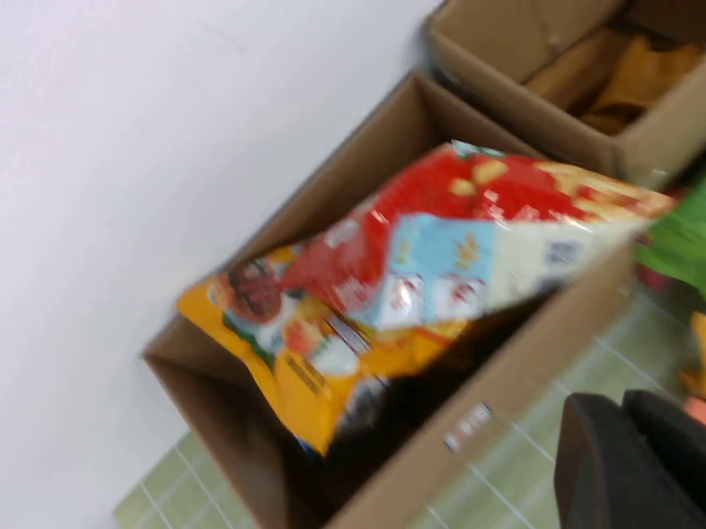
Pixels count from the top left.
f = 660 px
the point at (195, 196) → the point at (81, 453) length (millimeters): 262
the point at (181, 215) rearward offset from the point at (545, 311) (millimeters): 63
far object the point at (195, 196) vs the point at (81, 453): point at (81, 453)
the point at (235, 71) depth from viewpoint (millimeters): 418
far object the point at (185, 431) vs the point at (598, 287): point at (185, 431)
